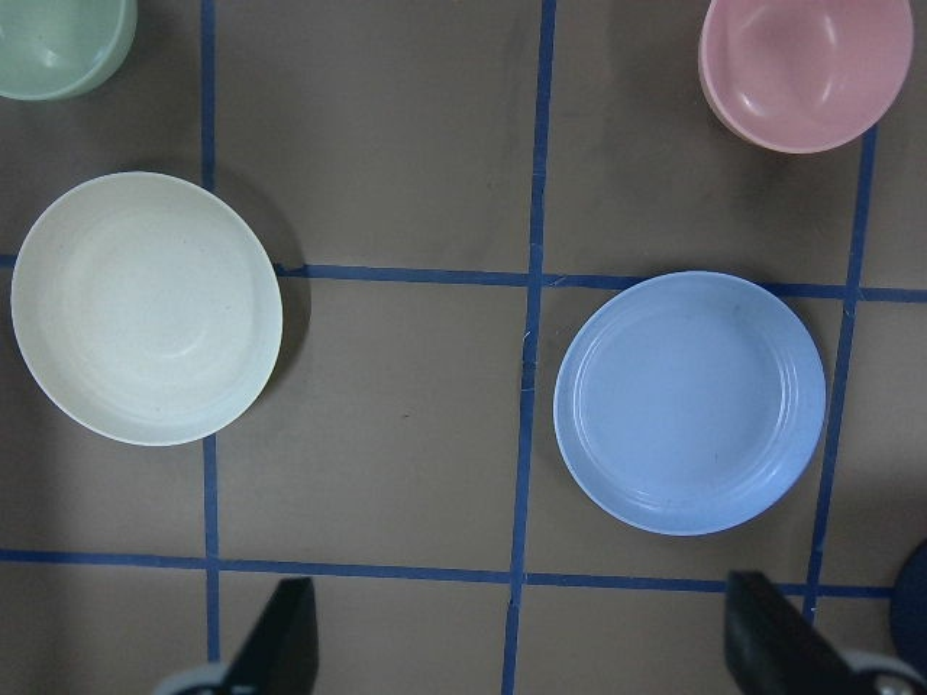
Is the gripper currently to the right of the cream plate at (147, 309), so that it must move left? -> yep
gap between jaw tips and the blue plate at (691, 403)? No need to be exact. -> 39 cm
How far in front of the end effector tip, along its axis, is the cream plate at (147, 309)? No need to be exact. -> 36 cm
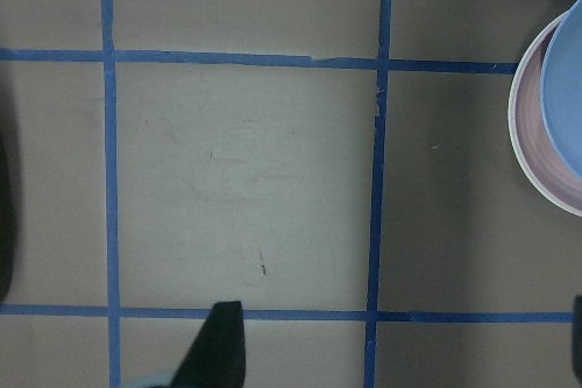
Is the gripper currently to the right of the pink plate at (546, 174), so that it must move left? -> nope
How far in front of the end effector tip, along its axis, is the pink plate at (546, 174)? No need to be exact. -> 33 cm
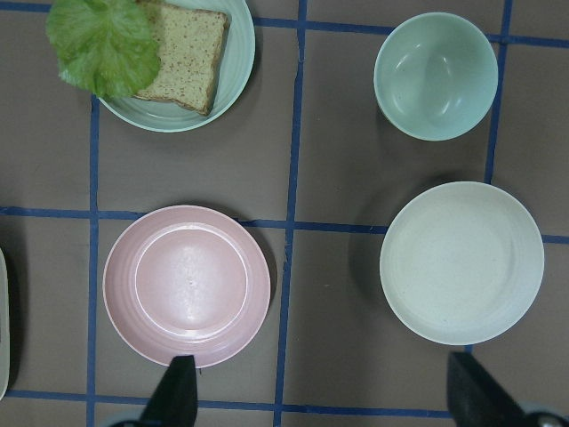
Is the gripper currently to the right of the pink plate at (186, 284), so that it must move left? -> yep
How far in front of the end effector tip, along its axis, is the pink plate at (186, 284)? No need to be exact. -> 35 cm
